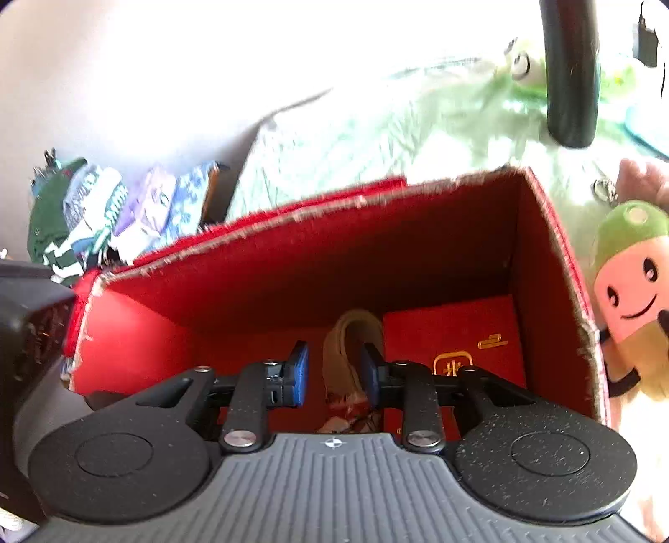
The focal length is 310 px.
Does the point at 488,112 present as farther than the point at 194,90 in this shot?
No

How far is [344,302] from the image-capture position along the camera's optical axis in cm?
20.2

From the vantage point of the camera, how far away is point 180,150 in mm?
603

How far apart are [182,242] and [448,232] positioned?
145 mm

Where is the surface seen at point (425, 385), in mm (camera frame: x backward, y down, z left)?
(-79, 31, -25)

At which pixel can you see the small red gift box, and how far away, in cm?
[456, 343], 16.3 cm

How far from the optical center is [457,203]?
120 mm

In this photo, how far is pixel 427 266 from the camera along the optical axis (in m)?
0.16

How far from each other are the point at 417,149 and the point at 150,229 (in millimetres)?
425

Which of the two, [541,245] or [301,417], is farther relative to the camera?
[301,417]

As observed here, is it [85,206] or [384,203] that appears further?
[85,206]

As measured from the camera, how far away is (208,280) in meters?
0.19

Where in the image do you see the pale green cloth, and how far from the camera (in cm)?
(356, 142), 36.2 cm

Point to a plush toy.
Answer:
(631, 276)

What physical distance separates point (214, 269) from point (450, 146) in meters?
0.26

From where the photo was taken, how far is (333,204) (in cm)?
12.9

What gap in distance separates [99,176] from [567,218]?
0.79 meters

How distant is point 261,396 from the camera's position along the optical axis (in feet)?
0.24

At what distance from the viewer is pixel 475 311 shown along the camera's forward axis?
166 millimetres

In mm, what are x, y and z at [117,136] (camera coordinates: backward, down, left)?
(-549, -315, 512)
